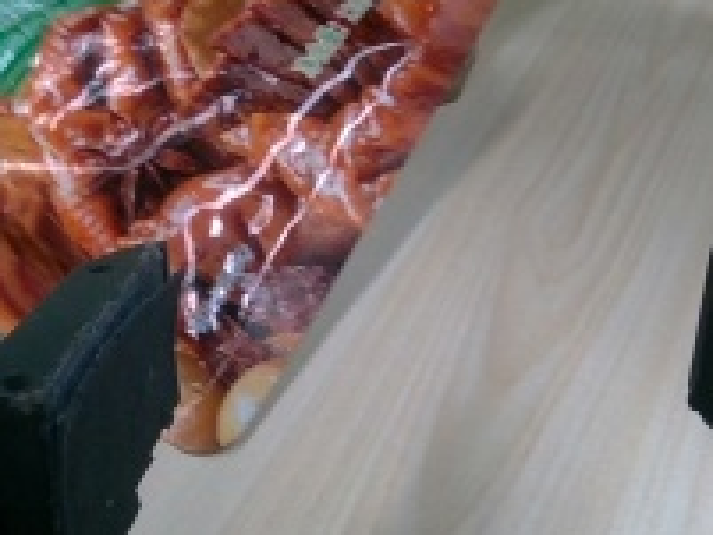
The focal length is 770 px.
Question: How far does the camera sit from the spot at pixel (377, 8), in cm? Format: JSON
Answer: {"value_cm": 22.4}

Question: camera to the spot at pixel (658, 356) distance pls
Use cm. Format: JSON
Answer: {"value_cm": 19.8}

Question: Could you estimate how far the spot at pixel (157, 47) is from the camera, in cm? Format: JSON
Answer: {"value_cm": 21.6}

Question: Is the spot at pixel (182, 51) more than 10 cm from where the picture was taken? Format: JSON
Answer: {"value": true}

